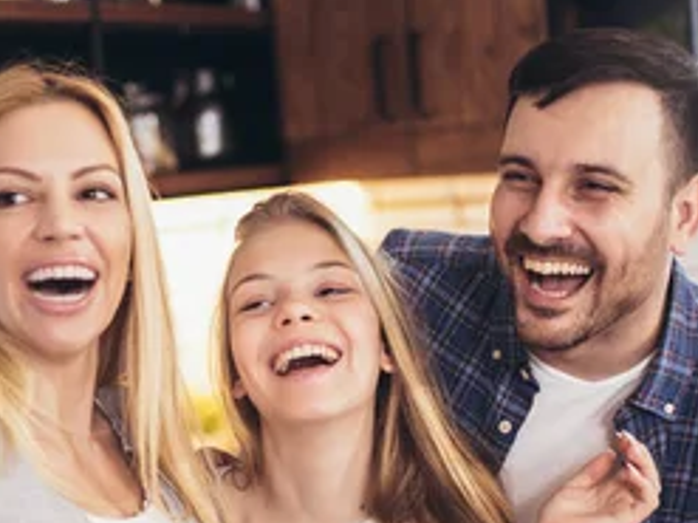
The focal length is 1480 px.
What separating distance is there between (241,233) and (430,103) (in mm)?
1714

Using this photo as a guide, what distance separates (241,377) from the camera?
5.06 ft

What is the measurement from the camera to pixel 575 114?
5.87ft

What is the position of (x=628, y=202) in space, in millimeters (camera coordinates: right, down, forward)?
(325, -68, 1781)

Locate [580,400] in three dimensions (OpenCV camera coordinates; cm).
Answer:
(28, 17, 182)

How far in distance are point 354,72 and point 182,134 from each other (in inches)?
16.3

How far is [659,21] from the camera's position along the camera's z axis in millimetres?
3165

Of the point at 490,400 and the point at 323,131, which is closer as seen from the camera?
the point at 490,400

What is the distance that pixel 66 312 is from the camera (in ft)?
4.51

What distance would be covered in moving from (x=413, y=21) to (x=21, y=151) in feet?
6.52

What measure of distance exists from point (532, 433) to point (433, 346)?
19 cm

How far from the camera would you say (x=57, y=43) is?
2.91m

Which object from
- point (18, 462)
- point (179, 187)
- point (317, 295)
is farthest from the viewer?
point (179, 187)

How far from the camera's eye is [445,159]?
10.7 ft

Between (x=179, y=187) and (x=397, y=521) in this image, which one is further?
(x=179, y=187)

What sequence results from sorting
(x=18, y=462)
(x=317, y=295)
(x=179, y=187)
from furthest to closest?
(x=179, y=187)
(x=317, y=295)
(x=18, y=462)

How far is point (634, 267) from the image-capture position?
1772 mm

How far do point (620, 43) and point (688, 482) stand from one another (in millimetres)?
526

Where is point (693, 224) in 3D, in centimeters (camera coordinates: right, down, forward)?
(42, -4, 189)

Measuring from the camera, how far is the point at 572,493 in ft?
4.77

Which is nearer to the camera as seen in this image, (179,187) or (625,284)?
(625,284)

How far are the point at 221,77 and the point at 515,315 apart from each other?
177cm

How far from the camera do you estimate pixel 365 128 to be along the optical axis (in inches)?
132
